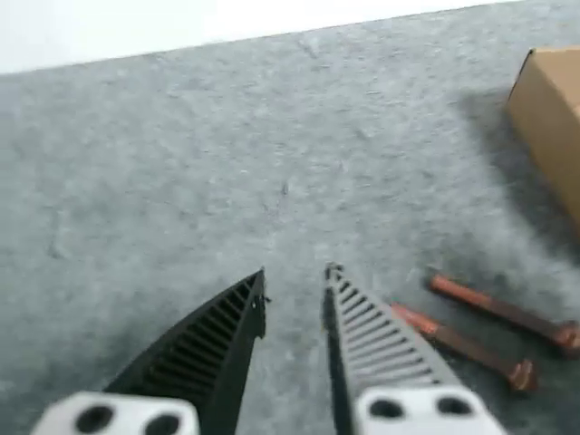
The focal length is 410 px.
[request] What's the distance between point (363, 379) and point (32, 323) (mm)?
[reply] Close to 211mm.
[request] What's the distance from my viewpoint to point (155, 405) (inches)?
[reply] It's roughly 2.9in from the lens.
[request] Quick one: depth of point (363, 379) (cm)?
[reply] Its depth is about 8.4cm.
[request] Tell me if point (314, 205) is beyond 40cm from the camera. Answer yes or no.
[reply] No.
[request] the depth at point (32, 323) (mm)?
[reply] It's 223mm away.
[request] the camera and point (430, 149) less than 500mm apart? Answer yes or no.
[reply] Yes.
